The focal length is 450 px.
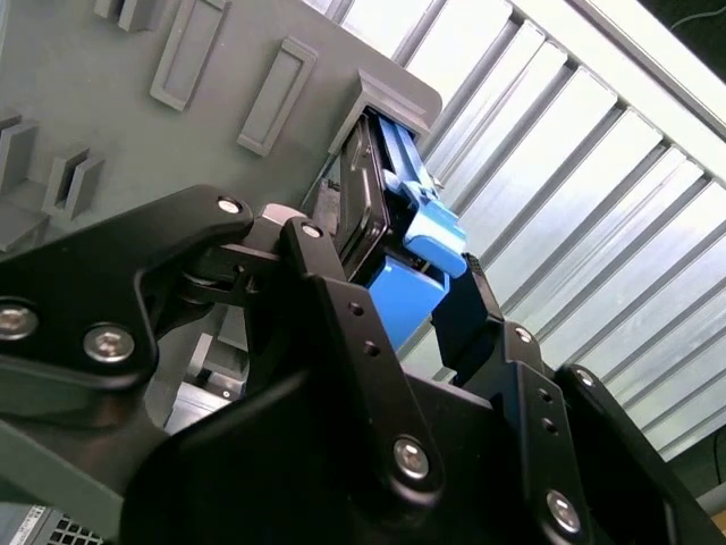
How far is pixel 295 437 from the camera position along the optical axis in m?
0.067

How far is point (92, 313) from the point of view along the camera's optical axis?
6.6 cm

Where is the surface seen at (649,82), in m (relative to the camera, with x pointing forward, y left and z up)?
(0.245, -0.159, 0.103)

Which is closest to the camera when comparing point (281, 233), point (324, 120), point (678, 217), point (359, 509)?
point (359, 509)

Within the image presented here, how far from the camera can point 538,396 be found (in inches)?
3.55

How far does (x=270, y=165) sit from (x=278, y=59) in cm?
5.7

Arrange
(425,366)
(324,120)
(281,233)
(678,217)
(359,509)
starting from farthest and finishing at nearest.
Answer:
(425,366) → (678,217) → (324,120) → (281,233) → (359,509)

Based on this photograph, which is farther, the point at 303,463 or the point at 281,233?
the point at 281,233

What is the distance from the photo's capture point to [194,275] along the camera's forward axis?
0.331 ft

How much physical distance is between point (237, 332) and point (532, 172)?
0.205m

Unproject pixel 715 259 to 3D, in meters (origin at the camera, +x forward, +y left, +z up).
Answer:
(0.305, -0.243, 0.007)

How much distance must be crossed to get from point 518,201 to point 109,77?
24.1 cm

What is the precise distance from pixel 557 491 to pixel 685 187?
283 mm

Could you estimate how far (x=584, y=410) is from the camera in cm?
10.5

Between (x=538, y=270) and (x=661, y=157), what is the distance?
99mm

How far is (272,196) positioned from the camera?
0.870 ft

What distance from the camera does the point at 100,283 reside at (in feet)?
0.235

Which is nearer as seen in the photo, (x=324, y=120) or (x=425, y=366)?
(x=324, y=120)

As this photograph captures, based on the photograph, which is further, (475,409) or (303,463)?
(475,409)

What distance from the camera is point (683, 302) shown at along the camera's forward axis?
0.324m

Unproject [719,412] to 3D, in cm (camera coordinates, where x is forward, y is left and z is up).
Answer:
(38.8, -31.3, -12.5)

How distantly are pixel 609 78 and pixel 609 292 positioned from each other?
147 millimetres

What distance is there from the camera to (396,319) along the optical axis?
12.4 centimetres
